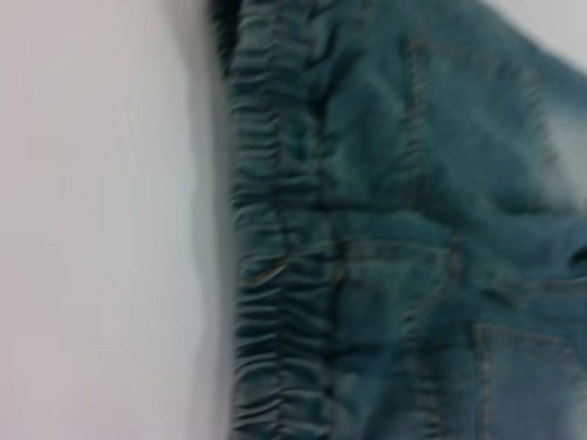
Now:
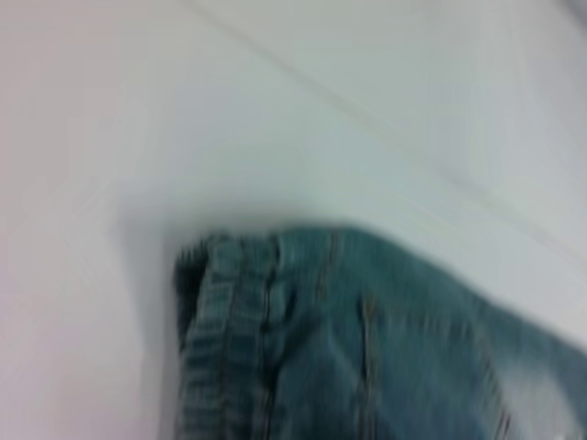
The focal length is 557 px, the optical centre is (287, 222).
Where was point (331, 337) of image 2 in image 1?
[376, 70]
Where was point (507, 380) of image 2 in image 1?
[553, 120]
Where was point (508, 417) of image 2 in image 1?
[554, 154]
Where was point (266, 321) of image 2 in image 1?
[309, 54]
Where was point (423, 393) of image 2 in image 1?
[468, 129]
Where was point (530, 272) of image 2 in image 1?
[581, 21]
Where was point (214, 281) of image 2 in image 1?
[253, 6]
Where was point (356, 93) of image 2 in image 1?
out of view
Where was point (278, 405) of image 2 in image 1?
[327, 132]
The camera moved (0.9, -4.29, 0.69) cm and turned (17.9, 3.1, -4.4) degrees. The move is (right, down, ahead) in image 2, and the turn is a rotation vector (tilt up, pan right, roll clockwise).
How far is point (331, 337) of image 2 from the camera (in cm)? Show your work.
In image 1: (376, 70)
Lens distortion: small
Without the rotation = (376, 70) rotated by (-17.9, -3.1, 4.4) degrees = (347, 254)
Shift in y = 254 − 337 = -83 px
Pixels from centre = 254 − 222 = 32 px
Depth = (focal length × move down − pixels from centre × move ahead) / shift = (557 × (-4.29) − 32 × 0.69) / (-83) = (-2389.53 − 22.08) / (-83) = -2411.61 / (-83) = 29.1 cm
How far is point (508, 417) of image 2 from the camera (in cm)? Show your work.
In image 1: (554, 154)
Lens distortion: small
Without the rotation = (554, 154) rotated by (-17.9, -3.1, 4.4) degrees = (519, 349)
Shift in y = 349 − 417 = -68 px
Pixels from centre = 349 − 222 = 127 px
Depth = (focal length × move down − pixels from centre × move ahead) / shift = (557 × (-4.29) − 127 × 0.69) / (-68) = (-2389.53 − 87.63) / (-68) = -2477.16 / (-68) = 36.4 cm
